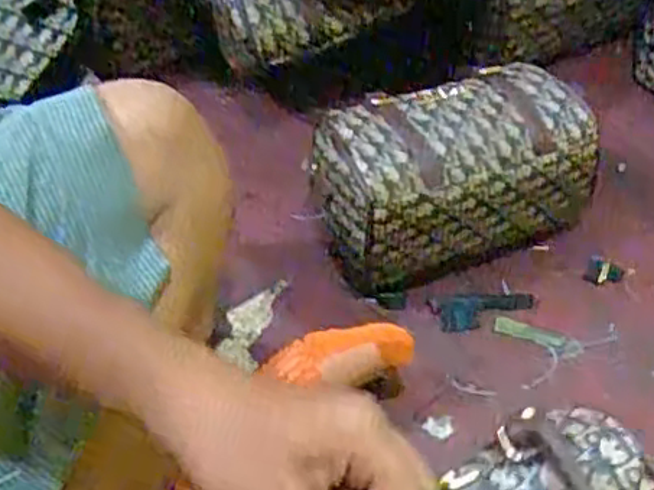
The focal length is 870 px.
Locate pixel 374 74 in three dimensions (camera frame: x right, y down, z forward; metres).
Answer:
(0.050, -0.171, 0.888)

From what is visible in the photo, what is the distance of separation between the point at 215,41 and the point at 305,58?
9.0 centimetres

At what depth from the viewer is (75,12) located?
34.54 inches

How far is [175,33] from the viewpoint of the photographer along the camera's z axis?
89.0 centimetres

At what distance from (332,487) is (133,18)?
629 mm

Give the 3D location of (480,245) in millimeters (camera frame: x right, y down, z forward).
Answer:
(135, 0, 759)

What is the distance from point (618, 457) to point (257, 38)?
0.57m

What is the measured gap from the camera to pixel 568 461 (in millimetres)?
424

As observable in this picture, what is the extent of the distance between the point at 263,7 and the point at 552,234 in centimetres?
34.4

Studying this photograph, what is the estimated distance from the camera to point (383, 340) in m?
0.63

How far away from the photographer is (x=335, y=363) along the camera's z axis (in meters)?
0.64

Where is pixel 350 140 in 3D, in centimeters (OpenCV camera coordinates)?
(2.0, -8.4, 71.9)

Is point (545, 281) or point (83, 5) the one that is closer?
point (545, 281)

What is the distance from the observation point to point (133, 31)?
896 millimetres

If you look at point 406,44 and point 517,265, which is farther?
point 406,44

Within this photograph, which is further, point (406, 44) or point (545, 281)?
point (406, 44)

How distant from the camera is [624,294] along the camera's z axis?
2.603 ft

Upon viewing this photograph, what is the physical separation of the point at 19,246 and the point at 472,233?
41.0 cm

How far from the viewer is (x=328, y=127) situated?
2.424 feet

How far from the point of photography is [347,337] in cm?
63.5

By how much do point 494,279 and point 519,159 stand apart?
118mm
